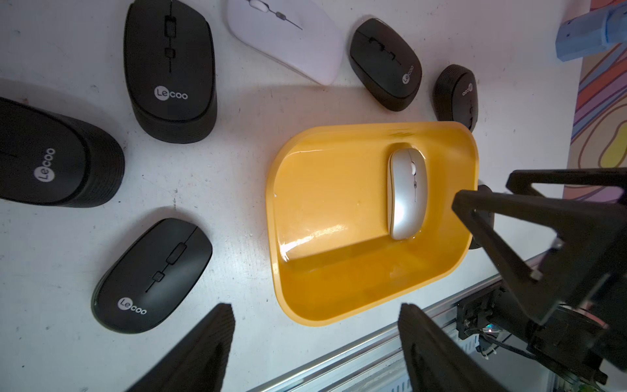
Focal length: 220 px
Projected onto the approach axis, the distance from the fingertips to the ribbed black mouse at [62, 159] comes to 7.2 centimetres.
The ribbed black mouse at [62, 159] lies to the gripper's left.
